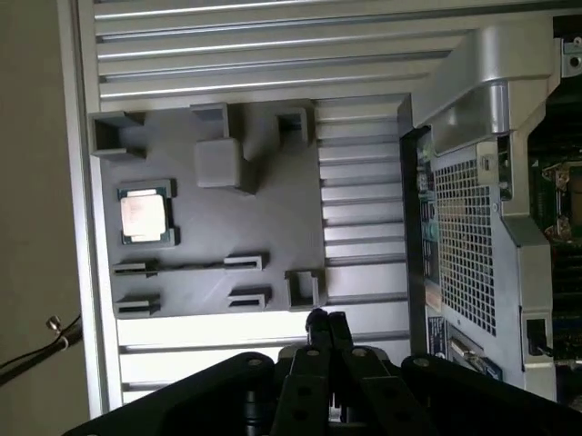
Prompt: what is distance of the cpu @ column 145, row 216 to the camera
Give it in centimetres. Leave out the unit.
Response: 33.4

Prompt: In this photo, does point column 199, row 266 lie less than 20 centimetres from the point the shot was taken from? (yes/no)
Response: No.

Prompt: Not the pixel distance, the real one: how far is the cpu @ column 145, row 216 from point column 69, row 311? Give it in centimetres. Leave out the unit.
Response: 105.4

Prompt: am i right that point column 136, row 100 is further from camera than point column 37, row 291
(yes/no)
Response: No.

